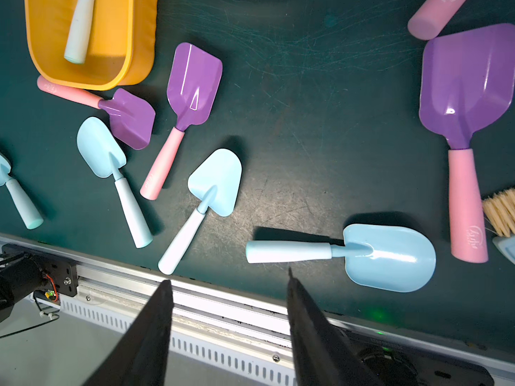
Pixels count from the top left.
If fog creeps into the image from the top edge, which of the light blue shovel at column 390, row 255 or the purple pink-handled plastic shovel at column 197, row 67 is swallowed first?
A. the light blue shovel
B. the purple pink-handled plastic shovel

B.

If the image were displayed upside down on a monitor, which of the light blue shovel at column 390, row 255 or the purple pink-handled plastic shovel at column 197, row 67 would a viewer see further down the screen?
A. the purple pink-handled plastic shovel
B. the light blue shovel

A.

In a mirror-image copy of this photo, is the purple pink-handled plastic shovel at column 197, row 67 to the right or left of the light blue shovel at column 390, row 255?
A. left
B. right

B.

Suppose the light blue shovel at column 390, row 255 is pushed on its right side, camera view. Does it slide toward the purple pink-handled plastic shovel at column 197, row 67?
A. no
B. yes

B.

